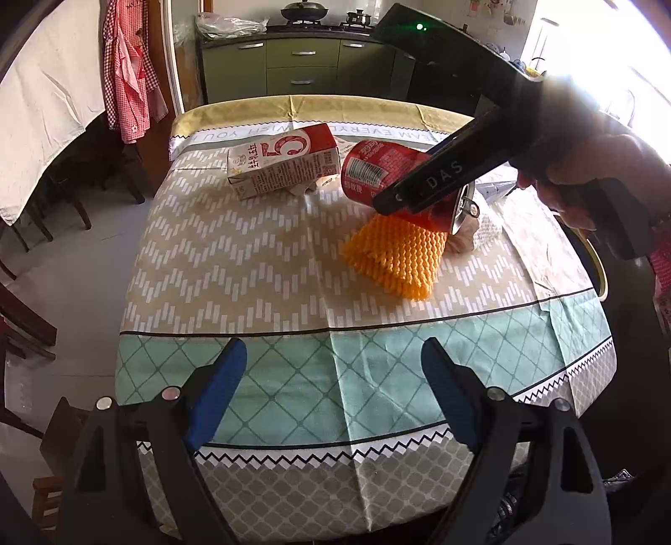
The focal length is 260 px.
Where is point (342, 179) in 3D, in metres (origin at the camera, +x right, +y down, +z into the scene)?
(0.009, -0.085, 0.219)

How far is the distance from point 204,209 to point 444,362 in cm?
25.9

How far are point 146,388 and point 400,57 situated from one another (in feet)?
6.424

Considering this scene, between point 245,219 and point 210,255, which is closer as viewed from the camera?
point 210,255

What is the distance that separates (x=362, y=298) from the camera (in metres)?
0.206

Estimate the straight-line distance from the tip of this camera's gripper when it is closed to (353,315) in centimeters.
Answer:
6.9

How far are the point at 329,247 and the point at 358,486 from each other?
0.637 feet

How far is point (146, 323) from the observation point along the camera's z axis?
0.565ft

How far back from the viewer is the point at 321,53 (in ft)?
3.950

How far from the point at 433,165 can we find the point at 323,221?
13.5cm

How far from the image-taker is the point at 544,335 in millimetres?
198

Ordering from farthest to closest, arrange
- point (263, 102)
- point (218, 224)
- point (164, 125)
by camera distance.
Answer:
point (164, 125)
point (263, 102)
point (218, 224)

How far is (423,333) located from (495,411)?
13.4 cm

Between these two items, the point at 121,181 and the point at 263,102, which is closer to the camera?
the point at 263,102

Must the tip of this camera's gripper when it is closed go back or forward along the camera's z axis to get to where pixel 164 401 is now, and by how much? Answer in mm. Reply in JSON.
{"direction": "back", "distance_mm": 65}

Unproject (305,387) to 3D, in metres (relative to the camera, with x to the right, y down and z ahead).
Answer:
(-0.019, 0.077, 0.165)

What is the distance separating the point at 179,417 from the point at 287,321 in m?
0.130

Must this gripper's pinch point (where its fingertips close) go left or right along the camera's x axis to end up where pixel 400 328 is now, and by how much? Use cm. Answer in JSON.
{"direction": "right", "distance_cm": 5.3}

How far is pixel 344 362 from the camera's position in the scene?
0.176 metres

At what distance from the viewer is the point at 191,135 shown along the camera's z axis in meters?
0.338

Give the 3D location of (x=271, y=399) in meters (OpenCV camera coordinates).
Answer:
(-0.041, 0.085, 0.157)

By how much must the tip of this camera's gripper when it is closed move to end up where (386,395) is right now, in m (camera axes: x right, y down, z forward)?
(0.038, 0.050, 0.035)

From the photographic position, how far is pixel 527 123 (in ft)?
0.276

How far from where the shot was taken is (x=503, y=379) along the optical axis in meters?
0.174

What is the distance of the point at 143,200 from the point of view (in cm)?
120.5

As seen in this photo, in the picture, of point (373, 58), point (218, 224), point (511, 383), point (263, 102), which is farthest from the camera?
point (373, 58)

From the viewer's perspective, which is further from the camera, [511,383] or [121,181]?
[121,181]
